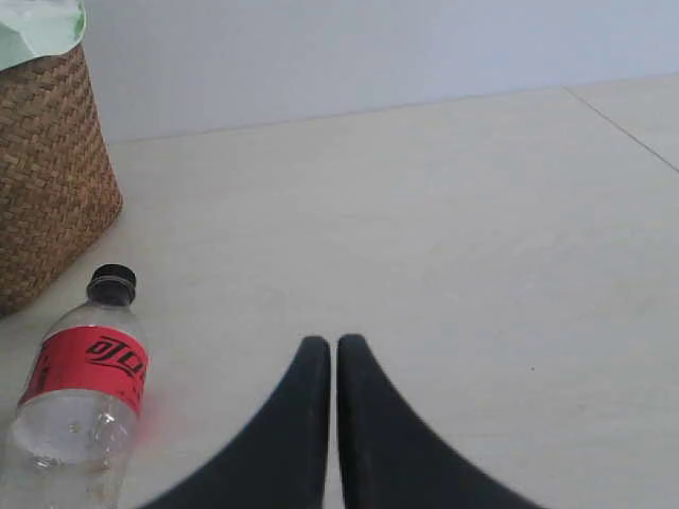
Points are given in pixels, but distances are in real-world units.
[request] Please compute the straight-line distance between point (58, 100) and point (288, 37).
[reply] 29.6 cm
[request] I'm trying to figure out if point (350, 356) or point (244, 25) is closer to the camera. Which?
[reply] Point (350, 356)
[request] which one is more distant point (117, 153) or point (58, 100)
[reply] Point (117, 153)
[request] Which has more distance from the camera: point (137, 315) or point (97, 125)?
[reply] Point (97, 125)
